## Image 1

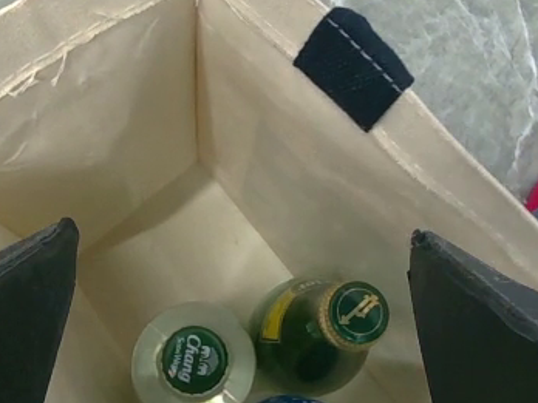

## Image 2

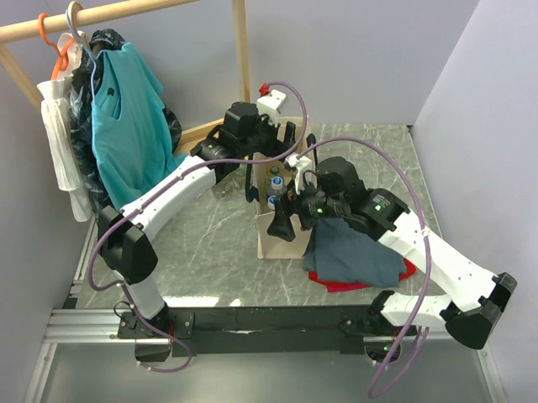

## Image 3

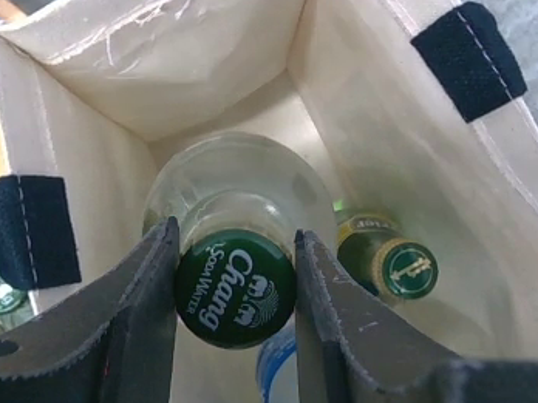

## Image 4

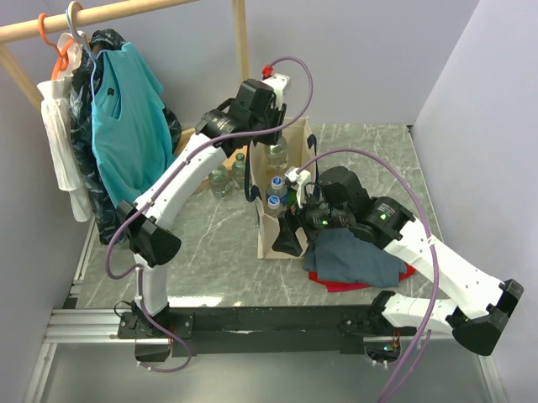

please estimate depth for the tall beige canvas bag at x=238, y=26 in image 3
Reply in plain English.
The estimated depth of the tall beige canvas bag at x=238, y=26 in image 3 from the camera is 26.6 cm.
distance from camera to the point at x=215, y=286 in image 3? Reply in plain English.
The camera sees the point at x=215, y=286 in image 3 at a depth of 10.4 cm.
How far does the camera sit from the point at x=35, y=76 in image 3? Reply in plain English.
Measured from the camera, the point at x=35, y=76 in image 3 is 21.6 cm away.
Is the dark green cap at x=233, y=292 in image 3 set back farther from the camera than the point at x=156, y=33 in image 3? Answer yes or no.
no
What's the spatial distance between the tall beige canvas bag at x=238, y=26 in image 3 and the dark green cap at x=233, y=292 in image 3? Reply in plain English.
From the tall beige canvas bag at x=238, y=26 in image 3 to the dark green cap at x=233, y=292 in image 3 it is 19.0 cm.
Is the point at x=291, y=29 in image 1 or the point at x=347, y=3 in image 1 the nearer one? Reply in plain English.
Looking at the point at x=291, y=29 in image 1 and the point at x=347, y=3 in image 1, the camera sits closer to the point at x=291, y=29 in image 1.
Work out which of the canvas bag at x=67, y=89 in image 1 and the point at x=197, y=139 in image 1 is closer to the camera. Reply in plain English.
Comparing the canvas bag at x=67, y=89 in image 1 with the point at x=197, y=139 in image 1, the nearer to the camera is the canvas bag at x=67, y=89 in image 1.
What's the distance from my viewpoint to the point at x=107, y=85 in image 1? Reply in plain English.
The point at x=107, y=85 in image 1 lies at roughly 24.1 cm from the camera.
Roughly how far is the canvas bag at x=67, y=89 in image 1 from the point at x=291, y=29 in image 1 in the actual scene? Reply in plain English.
The estimated distance from the point at x=291, y=29 in image 1 to the canvas bag at x=67, y=89 in image 1 is 8.8 cm.
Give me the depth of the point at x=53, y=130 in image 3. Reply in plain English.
The z-distance from the camera to the point at x=53, y=130 in image 3 is 22.1 cm.
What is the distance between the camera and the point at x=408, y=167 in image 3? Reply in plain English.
In camera coordinates, the point at x=408, y=167 in image 3 has a depth of 32.3 cm.
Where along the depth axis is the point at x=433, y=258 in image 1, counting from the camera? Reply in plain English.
The depth at the point at x=433, y=258 in image 1 is 12.8 cm.
